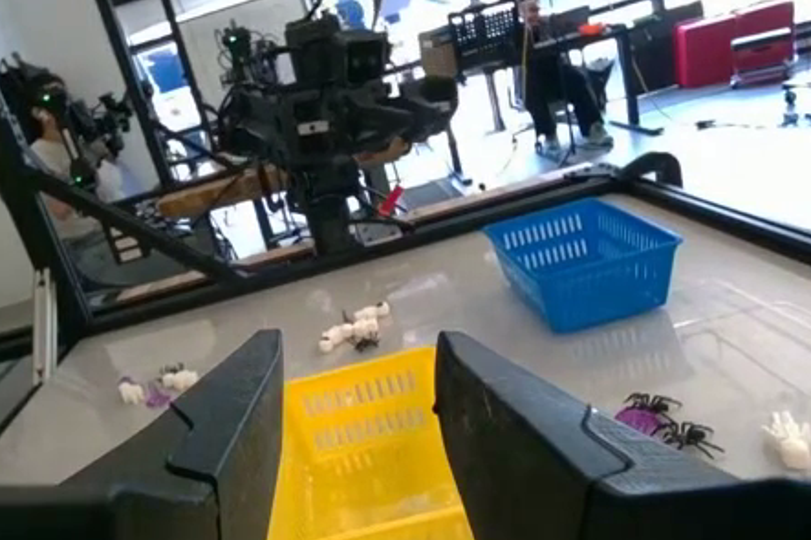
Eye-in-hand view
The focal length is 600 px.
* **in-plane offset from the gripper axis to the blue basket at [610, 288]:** 8.2 in right, 4.6 in down
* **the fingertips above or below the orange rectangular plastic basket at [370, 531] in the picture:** above
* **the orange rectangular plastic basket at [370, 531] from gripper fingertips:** 6.7 in
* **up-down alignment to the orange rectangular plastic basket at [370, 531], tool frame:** 5.5 in down
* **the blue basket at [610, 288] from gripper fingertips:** 15.6 in
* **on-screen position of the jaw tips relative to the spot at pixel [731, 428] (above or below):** above
